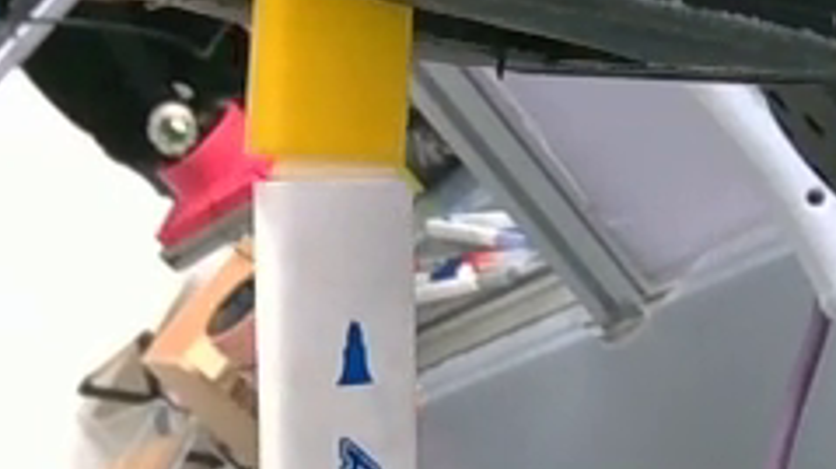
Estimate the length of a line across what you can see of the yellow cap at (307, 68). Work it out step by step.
Physical size ~ 1.2 cm
Edge pixels: (250, 64), (407, 75)
Size in the image = sqrt((407 - 250)**2 + (75 - 64)**2) = 157 px
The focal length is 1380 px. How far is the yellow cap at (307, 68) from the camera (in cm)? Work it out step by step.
Depth = focal length * physical size / size in the image = 1380 * 1.2 / 157 = 10.5 cm
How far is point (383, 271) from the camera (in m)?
0.105
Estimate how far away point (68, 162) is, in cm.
284.8
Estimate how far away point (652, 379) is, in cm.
76.1
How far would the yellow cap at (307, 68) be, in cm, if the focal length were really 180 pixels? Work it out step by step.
Depth = focal length * physical size / size in the image = 180 * 1.2 / 157 = 1.4 cm
